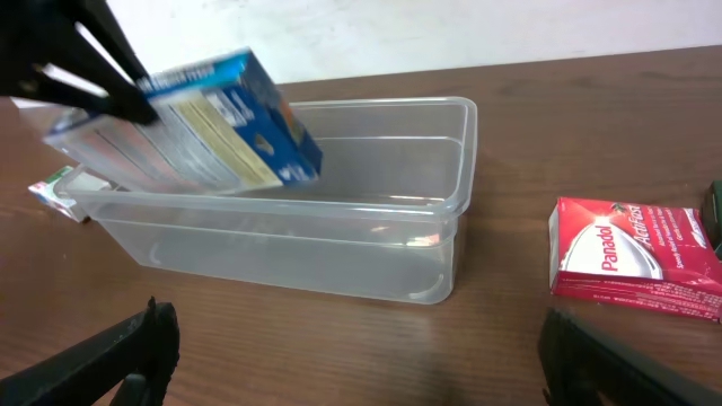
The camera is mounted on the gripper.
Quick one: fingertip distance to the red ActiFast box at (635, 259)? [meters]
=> About 0.206 meters.
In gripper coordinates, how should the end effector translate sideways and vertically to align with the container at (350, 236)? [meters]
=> Left 0.005 meters / down 0.036 meters.
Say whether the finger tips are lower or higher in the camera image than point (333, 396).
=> Higher.
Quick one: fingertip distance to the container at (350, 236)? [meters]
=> About 0.119 meters.
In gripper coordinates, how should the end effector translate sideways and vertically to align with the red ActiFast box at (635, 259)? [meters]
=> Right 0.166 meters / down 0.051 meters.
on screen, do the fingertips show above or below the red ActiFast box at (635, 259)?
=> Below.
